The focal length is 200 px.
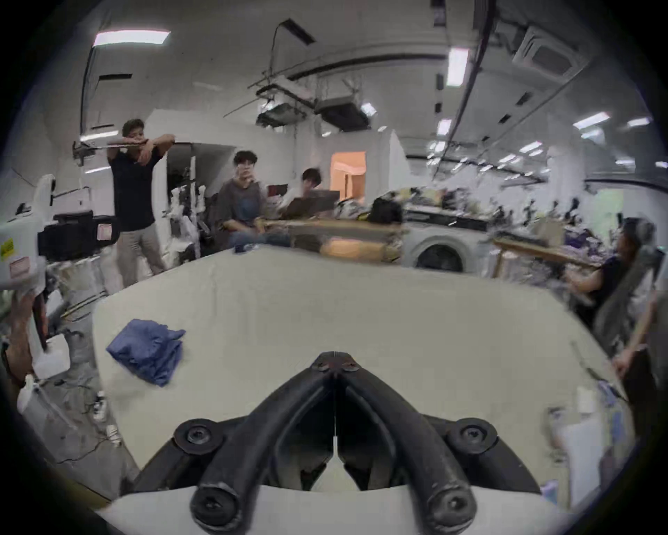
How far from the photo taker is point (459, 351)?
397 mm

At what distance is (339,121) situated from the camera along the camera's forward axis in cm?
466.5

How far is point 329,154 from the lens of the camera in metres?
5.78

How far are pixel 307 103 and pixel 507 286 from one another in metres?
6.10

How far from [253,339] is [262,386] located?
0.498ft

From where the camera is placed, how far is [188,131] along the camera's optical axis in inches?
113.98

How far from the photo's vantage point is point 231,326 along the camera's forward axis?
19.10 inches

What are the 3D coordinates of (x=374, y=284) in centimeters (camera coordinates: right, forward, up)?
(16.3, 78.7, -6.5)

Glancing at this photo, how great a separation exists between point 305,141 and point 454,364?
6630mm

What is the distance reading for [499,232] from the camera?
1017mm

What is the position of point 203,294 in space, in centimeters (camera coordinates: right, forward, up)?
(-48.4, 62.8, -10.0)

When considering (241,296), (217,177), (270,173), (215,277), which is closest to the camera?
(241,296)

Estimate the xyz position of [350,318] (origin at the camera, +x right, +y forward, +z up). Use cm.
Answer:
(4.6, 55.2, -14.4)

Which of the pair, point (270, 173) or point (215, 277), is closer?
point (215, 277)

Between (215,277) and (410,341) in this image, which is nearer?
(410,341)

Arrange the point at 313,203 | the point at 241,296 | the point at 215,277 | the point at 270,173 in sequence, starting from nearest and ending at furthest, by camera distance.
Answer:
the point at 241,296, the point at 215,277, the point at 313,203, the point at 270,173

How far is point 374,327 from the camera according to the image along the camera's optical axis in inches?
20.17

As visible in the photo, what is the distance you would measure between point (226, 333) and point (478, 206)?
1.57m

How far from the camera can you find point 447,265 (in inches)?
47.19

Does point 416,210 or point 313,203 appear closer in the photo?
point 416,210

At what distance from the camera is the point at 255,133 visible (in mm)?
4405

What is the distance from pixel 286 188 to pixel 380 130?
11.264 feet

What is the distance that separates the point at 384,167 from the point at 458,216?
5239 millimetres
